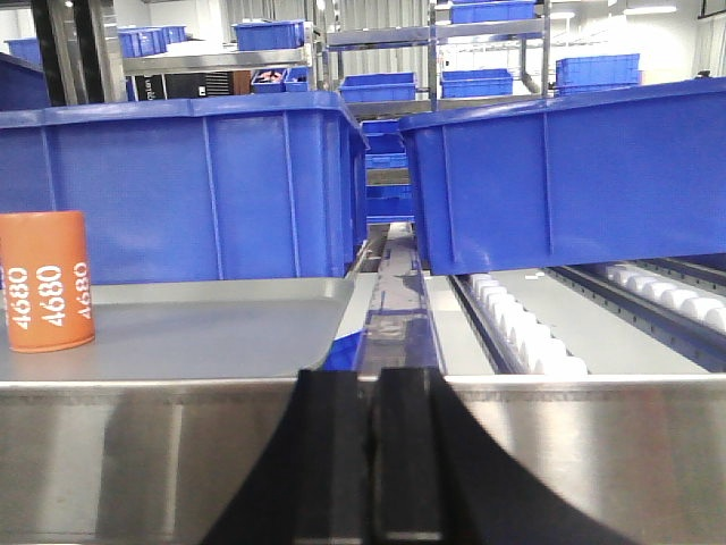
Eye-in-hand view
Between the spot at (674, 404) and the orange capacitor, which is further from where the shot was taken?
the orange capacitor
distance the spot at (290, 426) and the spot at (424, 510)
2.7 centimetres
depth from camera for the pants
pants not visible
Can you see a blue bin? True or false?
true
